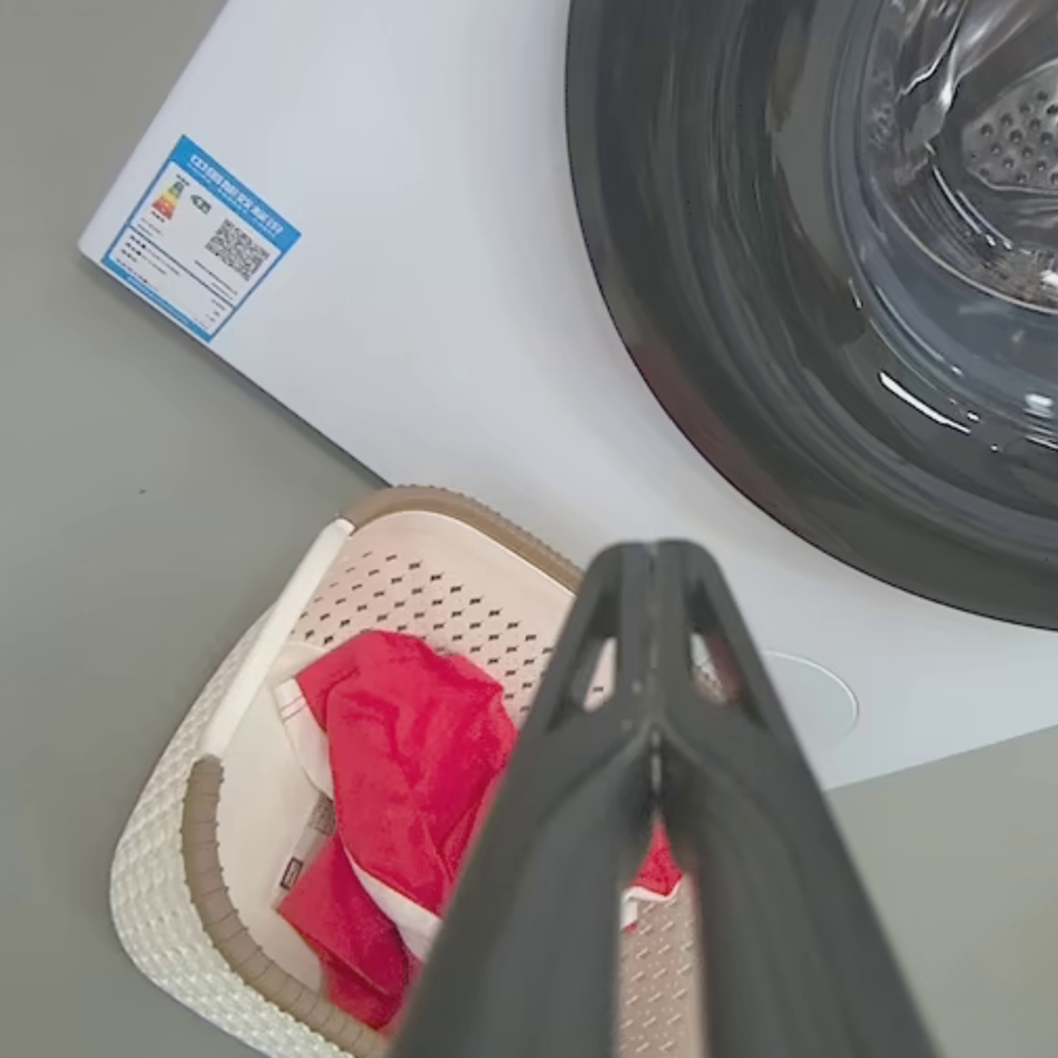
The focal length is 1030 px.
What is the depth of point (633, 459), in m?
0.594
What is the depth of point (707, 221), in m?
0.466
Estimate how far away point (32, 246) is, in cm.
57.3
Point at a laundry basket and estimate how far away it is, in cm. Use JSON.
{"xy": [424, 568], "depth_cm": 53.6}
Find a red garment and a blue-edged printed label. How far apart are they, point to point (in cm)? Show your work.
Red garment: at (405, 704), depth: about 57.8 cm
Blue-edged printed label: at (200, 244), depth: about 56.2 cm
Gap in the image plane: about 27.8 cm
Depth gap = 57.8 - 56.2 = 1.6 cm
Total distance = sqrt(gap in the image plane^2 + depth gap^2) = sqrt(27.8^2 + 1.6^2) = 27.8 cm
